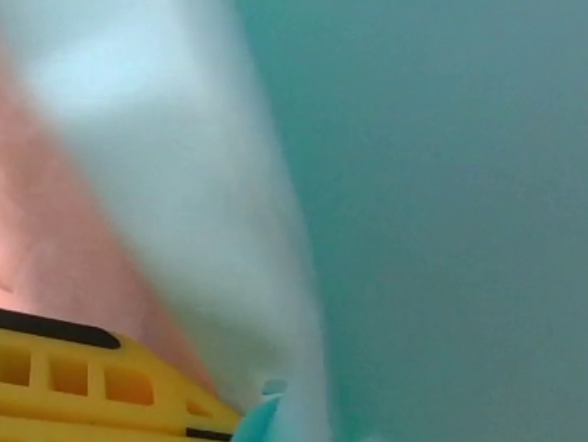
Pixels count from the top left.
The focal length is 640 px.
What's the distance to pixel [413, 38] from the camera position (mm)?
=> About 91 mm from the camera.
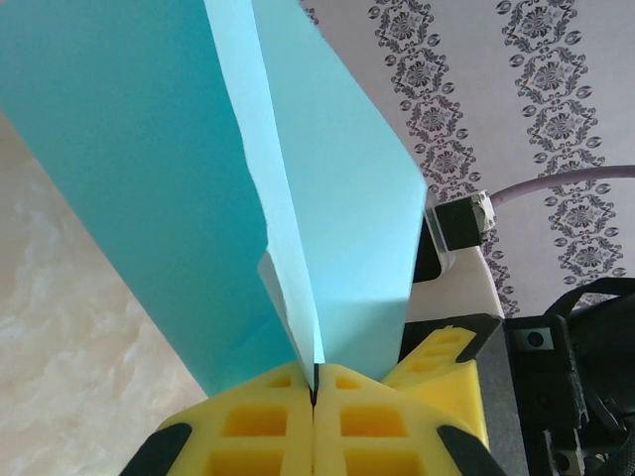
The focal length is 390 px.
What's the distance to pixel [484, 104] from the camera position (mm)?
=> About 478 mm from the camera.
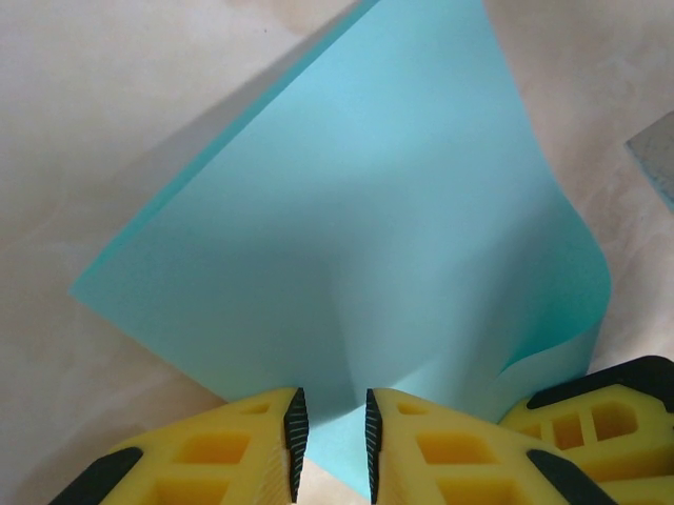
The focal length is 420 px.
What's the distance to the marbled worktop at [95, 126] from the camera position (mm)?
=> About 66 mm from the camera.
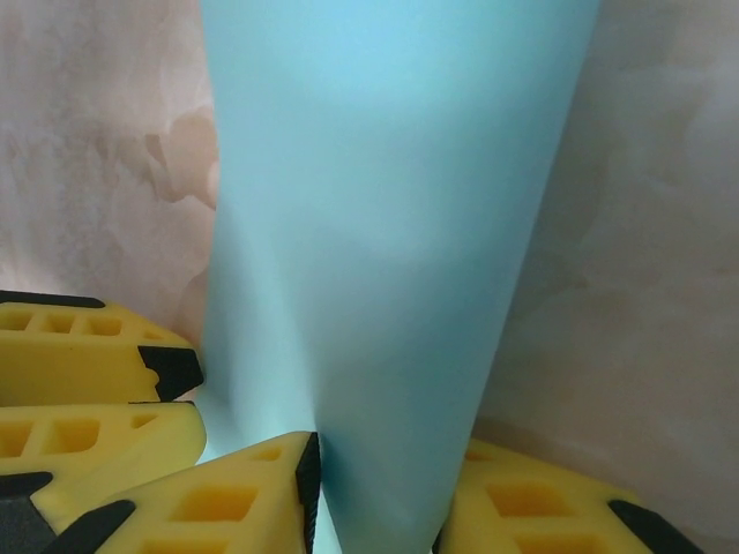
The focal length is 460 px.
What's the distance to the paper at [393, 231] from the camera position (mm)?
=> About 82 mm from the camera.
